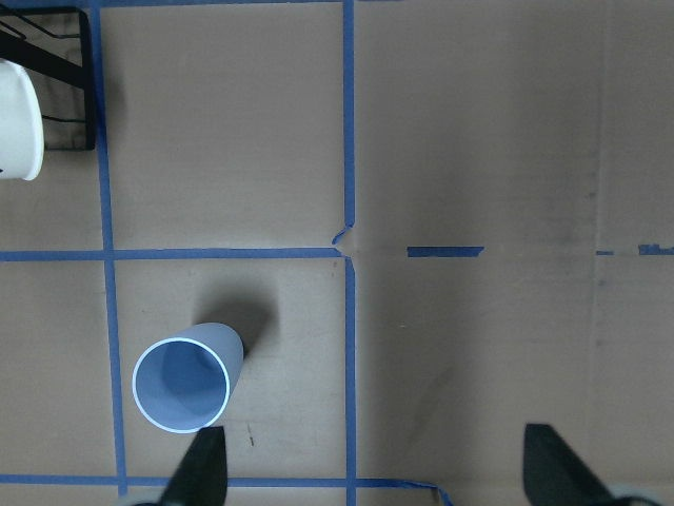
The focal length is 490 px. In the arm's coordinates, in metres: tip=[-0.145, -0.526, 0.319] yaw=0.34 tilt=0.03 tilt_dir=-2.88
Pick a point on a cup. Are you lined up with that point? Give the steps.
Cup: pixel (185, 376)
Spot straight below the gripper: (363, 279)
Error right in the image ≈ -0.170 m
Error up in the image ≈ -0.088 m
Image right, in the arm's axes = (cos(yaw), sin(yaw)) = (cos(0.34), sin(0.34)) = (0.943, 0.333)
Image up, in the arm's axes = (-sin(yaw), cos(yaw)) = (-0.333, 0.943)
Move = error right * image right + error up * image up = -0.170 * (0.943, 0.333) + (-0.088) * (-0.333, 0.943) = (-0.131, -0.140) m
Goal = tip + move = (-0.145, -0.526) + (-0.131, -0.140) = (-0.276, -0.666) m
Distance to move = sqrt((-0.131)^2 + (-0.140)^2) = 0.192 m
Lined up (within 0.02 m)? 0.192 >= 0.02, so no
